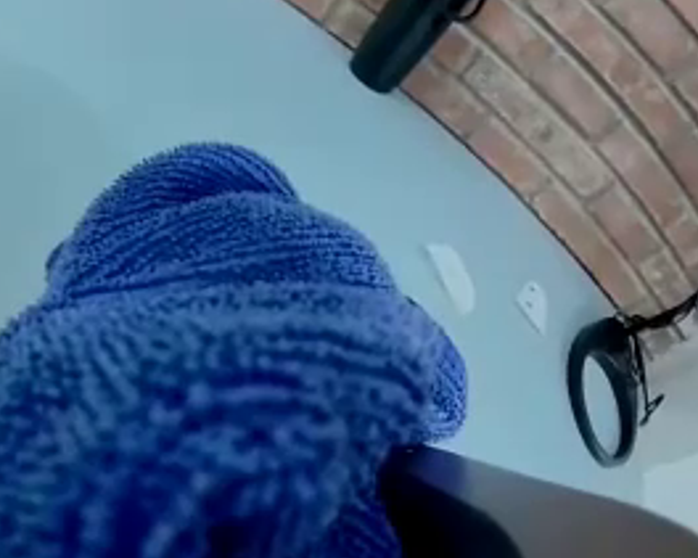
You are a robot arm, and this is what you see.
Prompt: Point (392, 207) to point (368, 85), how far (cm)?
Response: 18.9 cm.

Prompt: distance from camera to point (545, 239) (cm)?
Response: 55.1 cm.

Prompt: Distance of point (493, 249) from the lens (cm)?
Response: 45.0 cm.

Prompt: the camera and point (196, 109) more than 20 cm apart? (yes/no)
Response: Yes.

